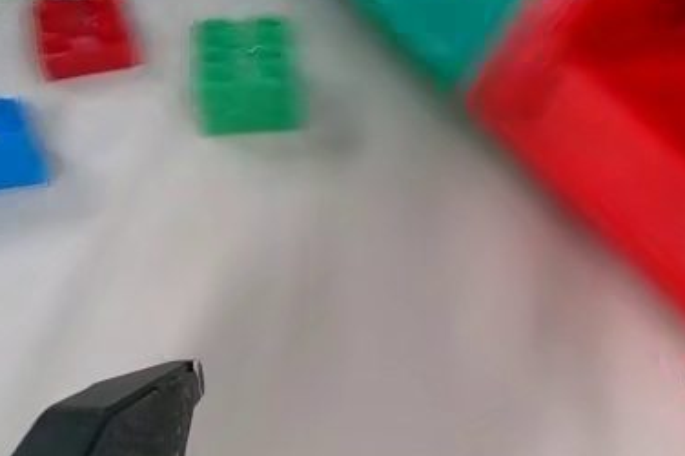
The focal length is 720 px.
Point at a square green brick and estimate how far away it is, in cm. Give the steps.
Position in the image: (246, 82)
Edge pixels: (245, 21), (249, 132)
Size in pixels = √((249 - 245)² + (132 - 21)²) = 111 px
Physical size ≈ 3.4 cm
Depth = focal length × physical size / size in pixels = 720 × 3.4 / 111 = 22.1 cm
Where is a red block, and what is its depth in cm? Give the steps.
Position in the image: (84, 33)
Edge pixels: (35, 39), (131, 23)
Size in pixels = √((131 - 35)² + (39 - 23)²) = 97 px
Physical size ≈ 3.0 cm
Depth = focal length × physical size / size in pixels = 720 × 3.0 / 97 = 22.3 cm
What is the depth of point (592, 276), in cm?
21.9
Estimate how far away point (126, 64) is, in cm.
23.8
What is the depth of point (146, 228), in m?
0.220
